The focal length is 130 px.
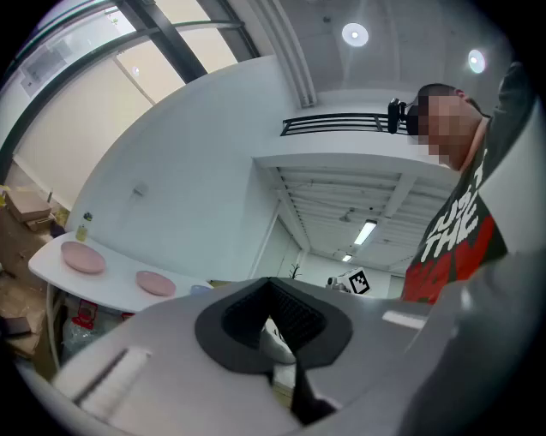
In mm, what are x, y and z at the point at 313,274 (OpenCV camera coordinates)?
(1701, 2387, 5118)

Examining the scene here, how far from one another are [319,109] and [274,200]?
7.689ft

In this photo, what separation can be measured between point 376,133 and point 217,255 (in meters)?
2.351

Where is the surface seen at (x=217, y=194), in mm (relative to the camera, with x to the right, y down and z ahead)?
(-593, -247, 1304)

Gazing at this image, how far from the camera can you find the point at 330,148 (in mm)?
1235

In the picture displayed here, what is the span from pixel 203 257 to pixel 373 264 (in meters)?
5.990

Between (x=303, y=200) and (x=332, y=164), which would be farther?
(x=303, y=200)

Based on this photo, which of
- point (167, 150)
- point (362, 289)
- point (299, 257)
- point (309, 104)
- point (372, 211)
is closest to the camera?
point (362, 289)

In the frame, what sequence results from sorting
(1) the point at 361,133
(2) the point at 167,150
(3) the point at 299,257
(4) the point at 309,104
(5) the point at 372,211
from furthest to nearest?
(3) the point at 299,257 → (4) the point at 309,104 → (5) the point at 372,211 → (1) the point at 361,133 → (2) the point at 167,150

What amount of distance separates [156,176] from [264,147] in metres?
1.393

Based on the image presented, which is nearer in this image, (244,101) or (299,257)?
(244,101)

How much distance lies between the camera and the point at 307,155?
1.352 metres

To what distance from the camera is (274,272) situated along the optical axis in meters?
3.407

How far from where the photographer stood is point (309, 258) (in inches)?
219.01

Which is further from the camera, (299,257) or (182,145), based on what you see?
(299,257)

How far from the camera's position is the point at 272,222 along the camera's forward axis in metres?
2.422

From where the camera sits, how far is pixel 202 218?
1196 mm

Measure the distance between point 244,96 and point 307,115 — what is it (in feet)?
5.573

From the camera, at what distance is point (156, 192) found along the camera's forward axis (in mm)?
779

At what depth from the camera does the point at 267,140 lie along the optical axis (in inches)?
70.13

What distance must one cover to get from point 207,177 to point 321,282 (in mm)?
5453

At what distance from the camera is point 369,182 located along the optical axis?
1581 millimetres

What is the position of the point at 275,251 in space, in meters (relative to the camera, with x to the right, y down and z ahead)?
(0.066, 0.848, 3.226)
